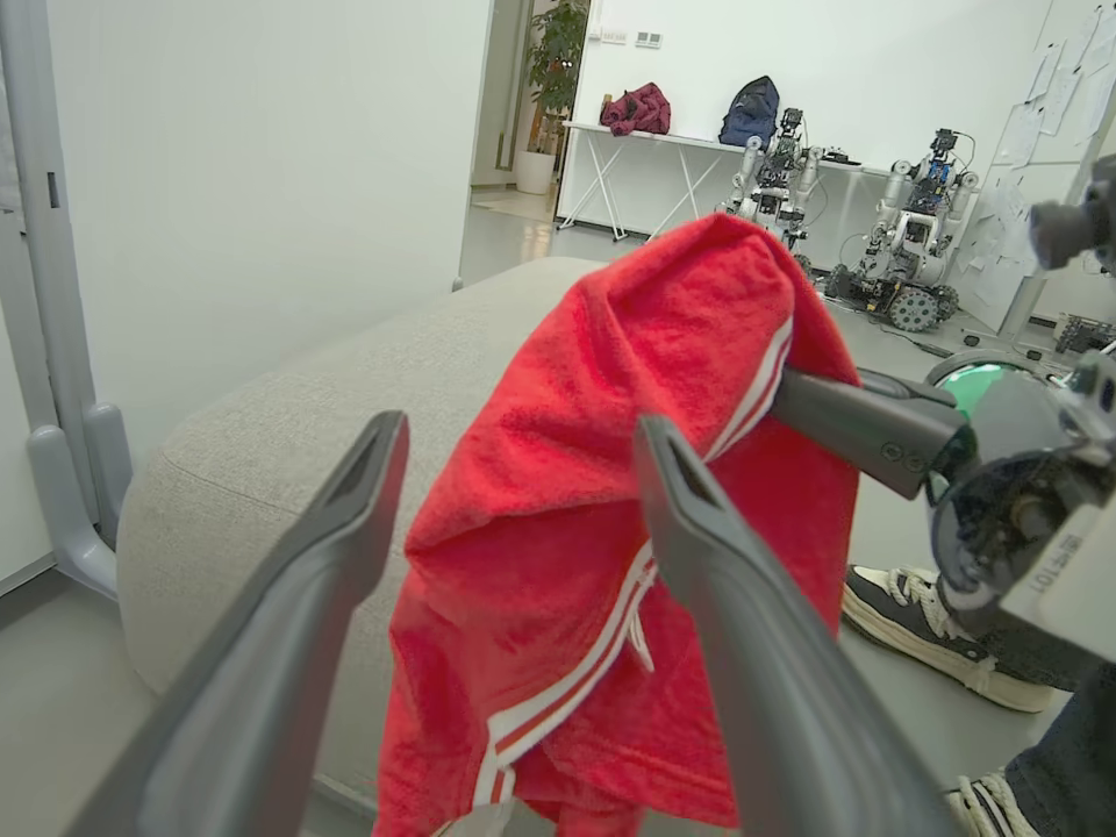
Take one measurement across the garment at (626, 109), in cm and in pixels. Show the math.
Actual size ~ 42.8 cm
Opposite edges: (602, 110), (669, 108)
Size in the image = sqrt((669 - 602)**2 + (110 - 108)**2) = 67 px
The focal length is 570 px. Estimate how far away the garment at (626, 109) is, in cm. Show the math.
Depth = focal length * actual size / size in the image = 570 * 42.8 / 67 = 364.1 cm
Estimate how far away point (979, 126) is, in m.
2.912
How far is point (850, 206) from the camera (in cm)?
325.3
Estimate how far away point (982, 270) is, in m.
2.830
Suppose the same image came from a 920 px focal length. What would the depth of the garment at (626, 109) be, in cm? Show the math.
Depth = focal length * actual size / size in the image = 920 * 42.8 / 67 = 587.7 cm
